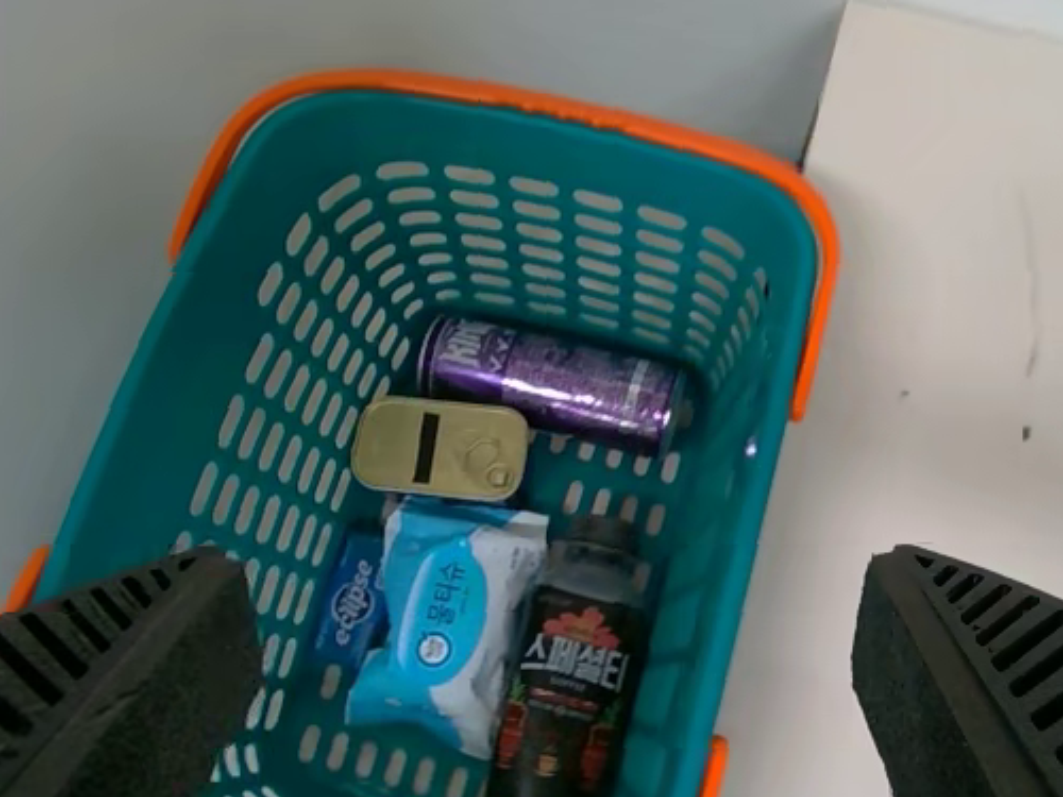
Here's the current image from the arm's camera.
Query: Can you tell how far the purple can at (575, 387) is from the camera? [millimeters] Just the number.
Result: 483
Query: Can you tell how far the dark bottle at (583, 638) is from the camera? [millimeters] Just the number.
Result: 434
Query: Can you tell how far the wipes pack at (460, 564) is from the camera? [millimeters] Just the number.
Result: 464
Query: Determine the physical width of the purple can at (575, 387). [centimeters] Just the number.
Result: 5.4
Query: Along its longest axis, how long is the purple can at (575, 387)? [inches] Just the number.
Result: 6.1
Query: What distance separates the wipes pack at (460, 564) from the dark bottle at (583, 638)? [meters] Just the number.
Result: 0.084
